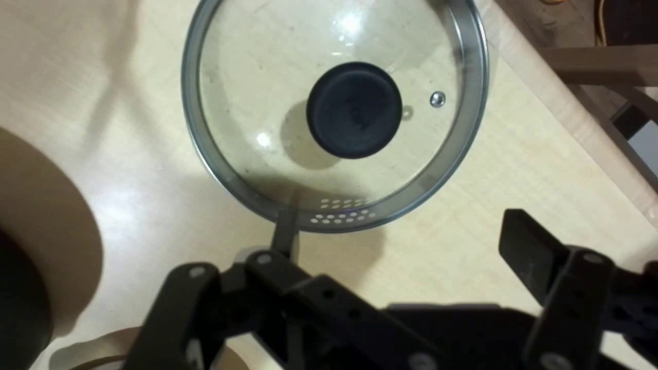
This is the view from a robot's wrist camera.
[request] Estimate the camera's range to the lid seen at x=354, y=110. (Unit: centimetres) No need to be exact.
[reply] About 21cm.
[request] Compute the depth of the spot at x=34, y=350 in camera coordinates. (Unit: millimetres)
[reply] About 296mm.
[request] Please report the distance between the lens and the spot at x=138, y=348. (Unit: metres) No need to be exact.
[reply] About 0.08m.
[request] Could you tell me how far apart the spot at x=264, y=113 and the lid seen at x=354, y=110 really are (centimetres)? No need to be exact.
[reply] About 11cm.
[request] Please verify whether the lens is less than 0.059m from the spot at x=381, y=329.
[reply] No.
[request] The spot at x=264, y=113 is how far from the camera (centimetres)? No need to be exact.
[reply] About 29cm.
